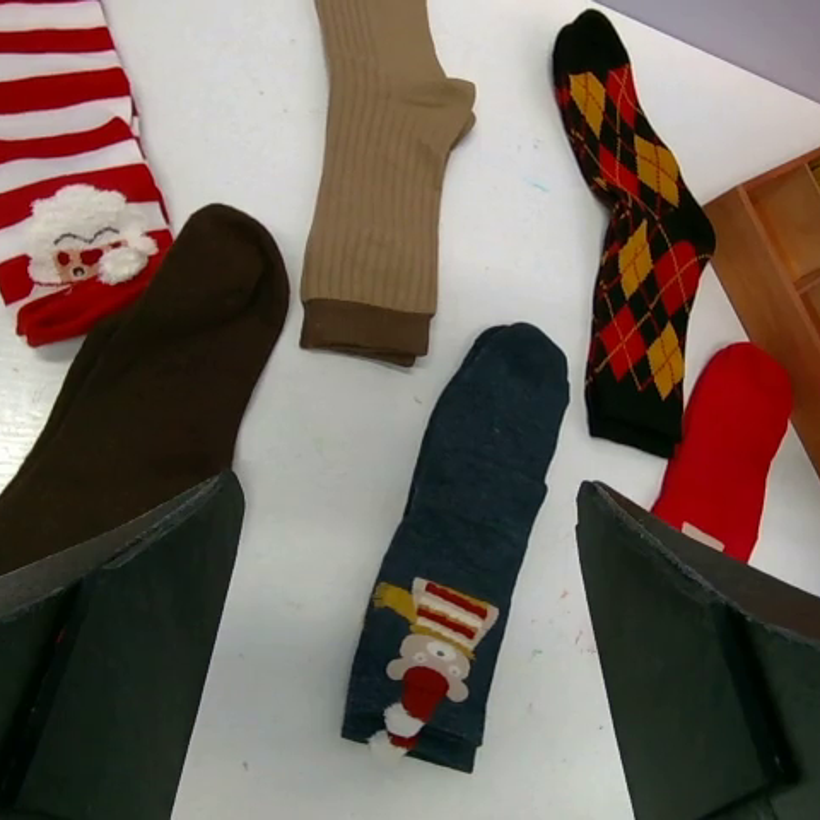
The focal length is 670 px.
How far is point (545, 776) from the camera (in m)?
0.381
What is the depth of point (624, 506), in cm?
12.3
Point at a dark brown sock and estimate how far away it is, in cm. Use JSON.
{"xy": [146, 410], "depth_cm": 32.1}
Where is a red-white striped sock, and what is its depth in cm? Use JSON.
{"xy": [43, 154], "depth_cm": 31.7}
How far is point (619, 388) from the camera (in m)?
0.441
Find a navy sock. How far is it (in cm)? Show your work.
Position in the image: (462, 547)
Opposite edges: (403, 755), (514, 323)
Size in pixels = √((514 - 403)² + (755 - 323)²) = 446 px
Actual size ≈ 24.4 cm
Depth = focal length · actual size / size in pixels = 670 · 24.4 / 446 = 36.7 cm
